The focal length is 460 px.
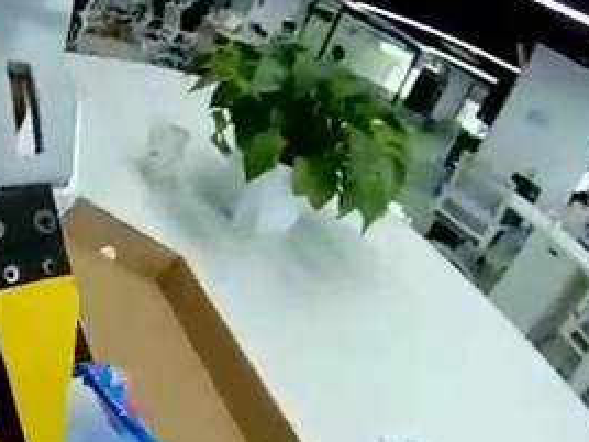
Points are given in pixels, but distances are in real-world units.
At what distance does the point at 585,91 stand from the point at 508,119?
107.6 centimetres

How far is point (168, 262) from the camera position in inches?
19.08

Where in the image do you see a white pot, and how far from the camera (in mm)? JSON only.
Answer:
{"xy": [267, 203], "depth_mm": 730}

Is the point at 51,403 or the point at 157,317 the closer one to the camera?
the point at 51,403

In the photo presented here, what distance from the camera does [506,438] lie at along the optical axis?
22.04 inches

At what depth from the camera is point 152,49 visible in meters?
4.783

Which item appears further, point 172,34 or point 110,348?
point 172,34

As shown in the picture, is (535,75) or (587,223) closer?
(587,223)

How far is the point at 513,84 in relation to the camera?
519.6 cm

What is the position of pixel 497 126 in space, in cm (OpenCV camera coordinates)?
(242.4, -121.1, 514.8)

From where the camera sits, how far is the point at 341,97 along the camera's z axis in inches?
25.05

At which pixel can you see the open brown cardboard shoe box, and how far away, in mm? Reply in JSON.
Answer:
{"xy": [194, 344], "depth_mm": 424}

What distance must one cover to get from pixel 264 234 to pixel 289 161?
0.483ft

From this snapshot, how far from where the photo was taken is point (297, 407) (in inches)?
17.40

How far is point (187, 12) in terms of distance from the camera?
5.229 meters

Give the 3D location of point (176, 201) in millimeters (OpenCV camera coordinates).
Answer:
(-187, -35, 734)

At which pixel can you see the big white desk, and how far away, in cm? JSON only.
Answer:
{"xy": [436, 388], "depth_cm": 58.9}

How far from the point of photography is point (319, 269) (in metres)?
0.736

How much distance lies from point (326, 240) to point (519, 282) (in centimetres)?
251.8

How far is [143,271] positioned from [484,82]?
238.17 inches
